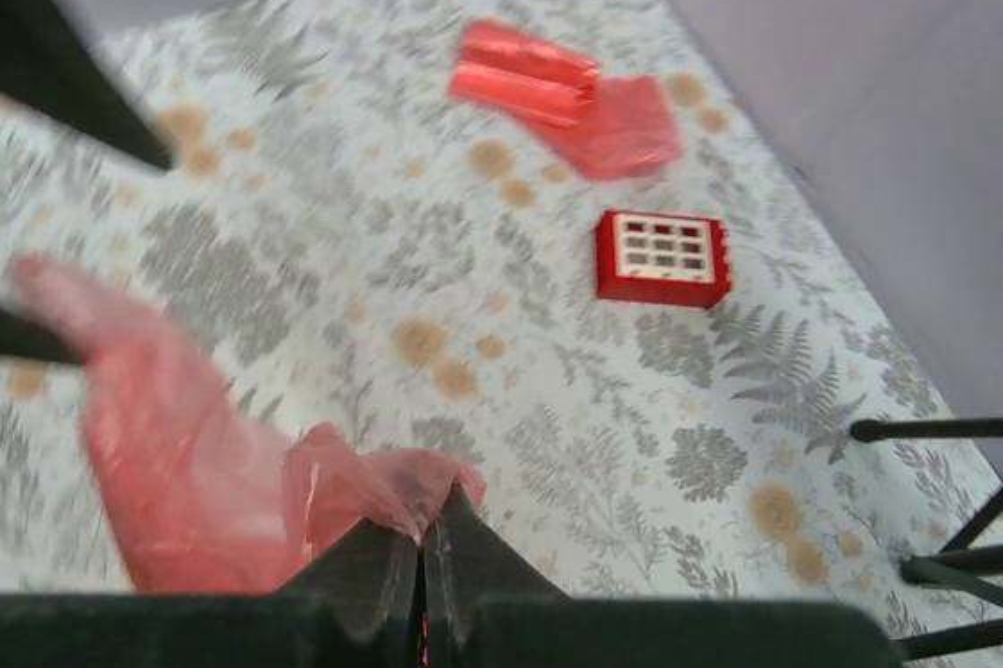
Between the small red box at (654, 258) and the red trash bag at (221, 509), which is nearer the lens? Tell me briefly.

Looks like the red trash bag.

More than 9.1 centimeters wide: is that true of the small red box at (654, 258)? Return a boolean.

False

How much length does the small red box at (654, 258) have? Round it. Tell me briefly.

Looks like 10 centimeters.

